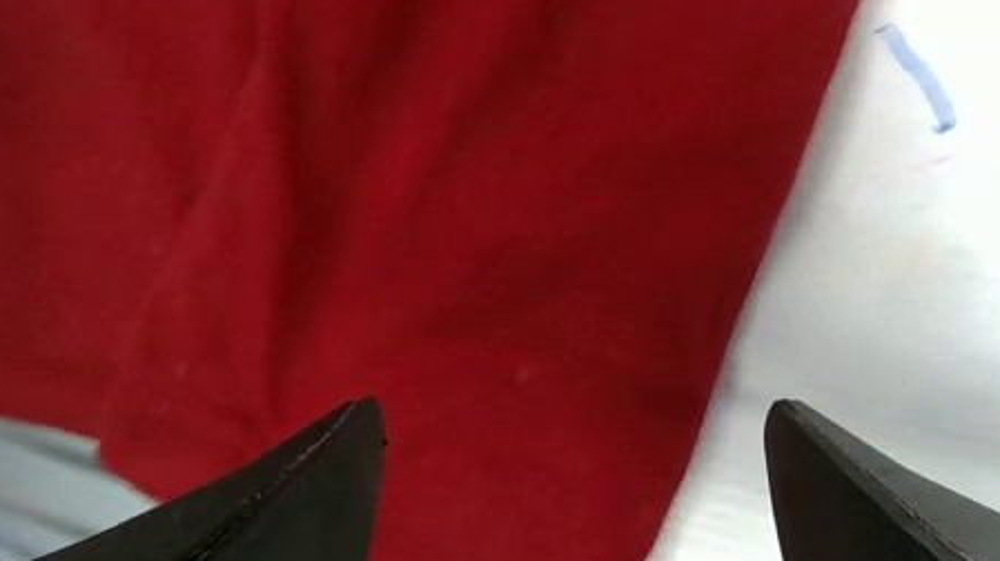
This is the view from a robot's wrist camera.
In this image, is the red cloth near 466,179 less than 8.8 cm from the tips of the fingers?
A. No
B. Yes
B
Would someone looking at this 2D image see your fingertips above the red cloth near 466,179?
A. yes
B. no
B
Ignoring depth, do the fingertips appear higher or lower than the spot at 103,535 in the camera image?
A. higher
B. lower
A
